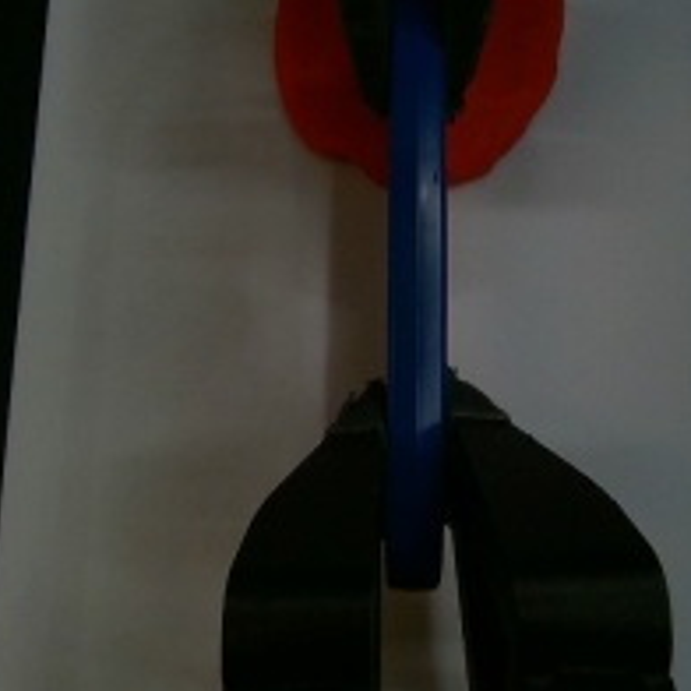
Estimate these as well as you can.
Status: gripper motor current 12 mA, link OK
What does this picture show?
It shows a black gripper holding a narrow blue object over a pale surface, with a rounded red thing at the top.

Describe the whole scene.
Two black gripper fingers reach in from the bottom and close around a long, narrow blue object. The blue object extends up to the top of the view, where there are dark shapes on either side of it and a rounded red thing behind. Everything is over a pale, plain surface, with a dark strip along the left edge.

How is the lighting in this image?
Dim, and slightly blurry.

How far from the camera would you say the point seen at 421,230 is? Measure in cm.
The point seen at 421,230 sits about 12.1 cm away.

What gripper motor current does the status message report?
The gripper motor current is reported as 12 mA.

